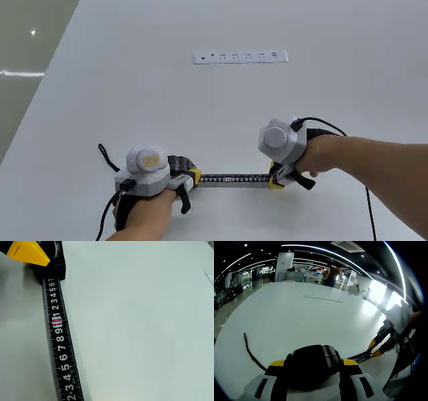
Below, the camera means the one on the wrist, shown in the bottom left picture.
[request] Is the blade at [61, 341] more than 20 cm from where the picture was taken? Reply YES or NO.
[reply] NO
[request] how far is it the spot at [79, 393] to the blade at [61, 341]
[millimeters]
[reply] ~53 mm
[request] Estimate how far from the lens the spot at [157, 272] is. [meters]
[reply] ~0.224 m
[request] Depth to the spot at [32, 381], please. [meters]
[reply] ~0.113 m
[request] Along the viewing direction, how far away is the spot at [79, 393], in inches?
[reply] ~4.0 in
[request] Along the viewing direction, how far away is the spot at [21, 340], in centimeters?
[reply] ~13.1 cm
